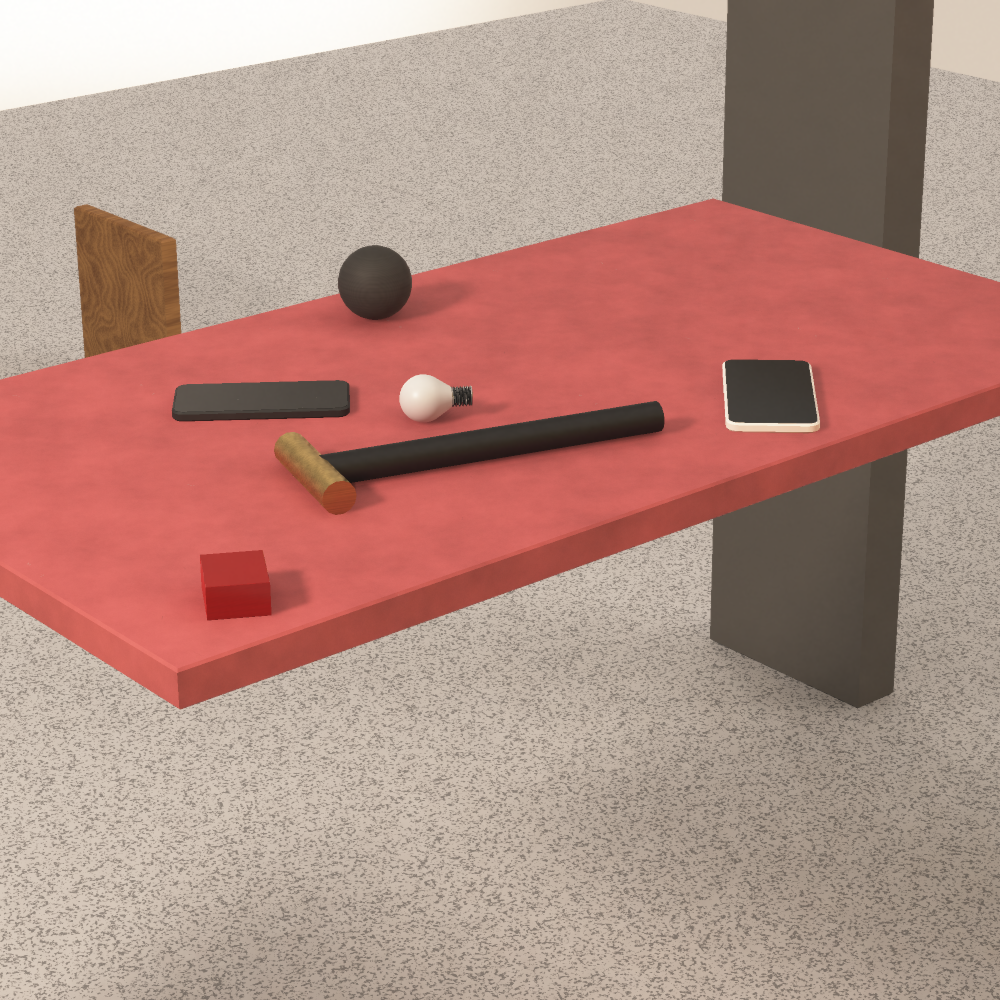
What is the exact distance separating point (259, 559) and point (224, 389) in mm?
391

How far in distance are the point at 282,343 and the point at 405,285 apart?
0.124 metres

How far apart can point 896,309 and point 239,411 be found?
633 mm

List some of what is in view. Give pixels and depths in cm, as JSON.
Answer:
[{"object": "hammer", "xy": [454, 449], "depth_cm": 194.5}, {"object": "phone", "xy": [261, 400], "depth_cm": 207.6}]

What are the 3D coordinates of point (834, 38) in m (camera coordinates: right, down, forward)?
(0.428, -0.591, 3.253)

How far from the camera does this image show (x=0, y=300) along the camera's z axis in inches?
207.28

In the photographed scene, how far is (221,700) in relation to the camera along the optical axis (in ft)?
11.742

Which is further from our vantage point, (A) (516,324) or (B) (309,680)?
(B) (309,680)

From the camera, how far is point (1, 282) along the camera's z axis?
211.75 inches

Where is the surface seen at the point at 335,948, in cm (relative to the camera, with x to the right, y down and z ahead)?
(-19.3, 52.7, 298.7)

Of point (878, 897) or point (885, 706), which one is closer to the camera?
point (878, 897)

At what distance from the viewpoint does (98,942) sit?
3002mm

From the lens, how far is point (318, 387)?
2.104 metres

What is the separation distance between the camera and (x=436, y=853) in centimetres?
318.6

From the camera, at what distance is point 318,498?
187.4 cm

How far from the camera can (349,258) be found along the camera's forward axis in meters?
2.269

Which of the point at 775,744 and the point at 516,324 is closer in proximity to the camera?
the point at 516,324

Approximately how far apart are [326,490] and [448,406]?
20.9 centimetres
